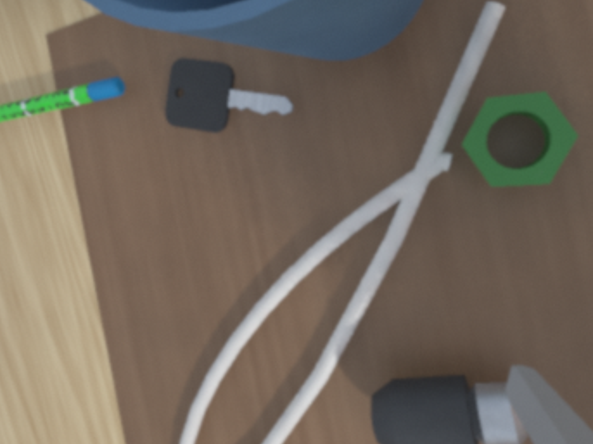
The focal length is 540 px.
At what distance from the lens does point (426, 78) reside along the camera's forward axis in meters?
0.177

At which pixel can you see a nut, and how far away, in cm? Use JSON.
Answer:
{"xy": [554, 139], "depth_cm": 15.6}

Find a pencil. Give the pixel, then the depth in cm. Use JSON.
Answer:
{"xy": [11, 111], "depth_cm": 21.9}

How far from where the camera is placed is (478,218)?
17.7 cm

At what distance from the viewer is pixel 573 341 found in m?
0.173

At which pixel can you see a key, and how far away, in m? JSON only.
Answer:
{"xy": [211, 95], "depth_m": 0.196}

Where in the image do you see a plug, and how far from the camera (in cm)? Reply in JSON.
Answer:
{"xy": [443, 417], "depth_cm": 16.4}

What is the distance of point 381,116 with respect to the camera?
0.597ft

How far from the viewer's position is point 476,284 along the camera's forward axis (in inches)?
7.07

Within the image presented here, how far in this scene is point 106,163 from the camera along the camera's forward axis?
0.216m

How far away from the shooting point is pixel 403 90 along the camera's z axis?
17.9cm

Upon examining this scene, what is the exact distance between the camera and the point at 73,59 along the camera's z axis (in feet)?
0.707
